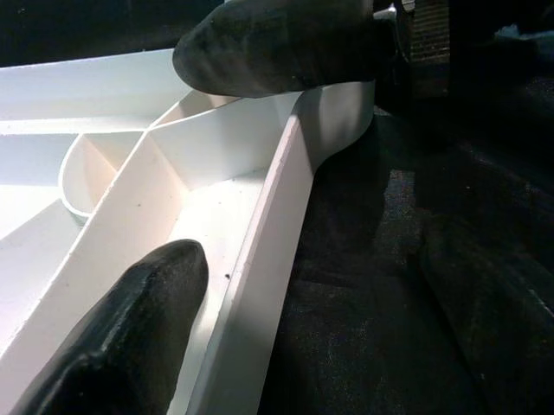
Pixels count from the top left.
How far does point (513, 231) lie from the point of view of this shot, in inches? about 3.8 inches
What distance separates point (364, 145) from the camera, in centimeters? about 13.2 centimeters
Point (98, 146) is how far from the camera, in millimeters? about 130 millimeters
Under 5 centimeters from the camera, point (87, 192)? no
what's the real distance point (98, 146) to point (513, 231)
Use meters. about 0.139 meters
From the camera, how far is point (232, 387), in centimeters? about 6.5 centimeters
